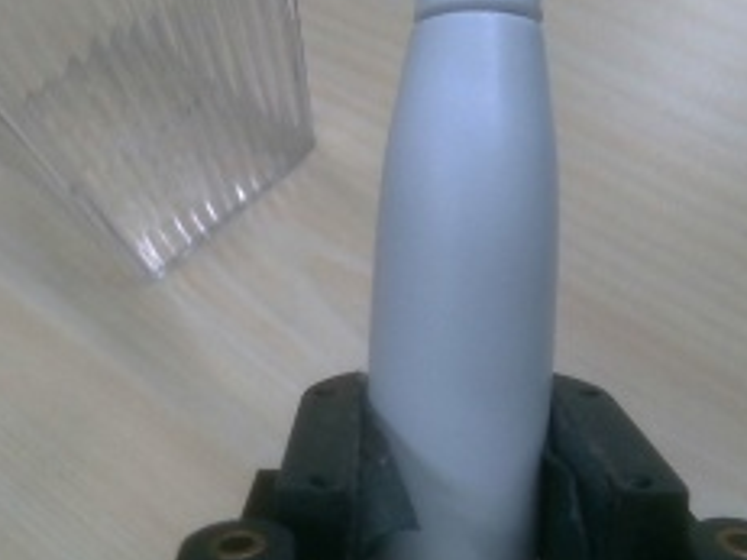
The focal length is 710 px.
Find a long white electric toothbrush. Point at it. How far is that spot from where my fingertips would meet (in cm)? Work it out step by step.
Where the fingertips would meet: pixel (439, 422), depth ≈ 11.2 cm
Long white electric toothbrush: pixel (464, 318), depth ≈ 8.6 cm
Ahead = object depth - fingertip depth = 8.6 - 11.2 = -2.6 cm
Right of the fingertips ≈ 0.1 cm
Down from the fingertips ≈ -1.4 cm
Distance = sqrt(ahead^2 + right^2 + down^2) = sqrt((-2.6)^2 + 0.1^2 + (-1.4)^2) = 3.0 cm
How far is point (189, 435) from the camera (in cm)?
20.6
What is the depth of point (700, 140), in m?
0.233
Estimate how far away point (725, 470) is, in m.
0.194
